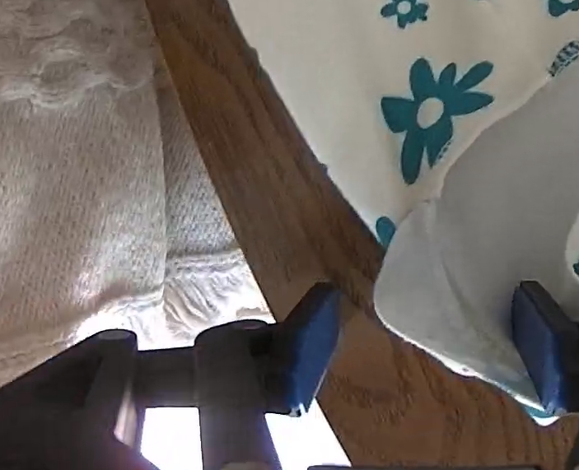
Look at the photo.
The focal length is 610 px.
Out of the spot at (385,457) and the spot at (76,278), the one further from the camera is the spot at (76,278).
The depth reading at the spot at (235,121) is 16.9 cm.
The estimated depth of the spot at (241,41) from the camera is 16.5 cm.
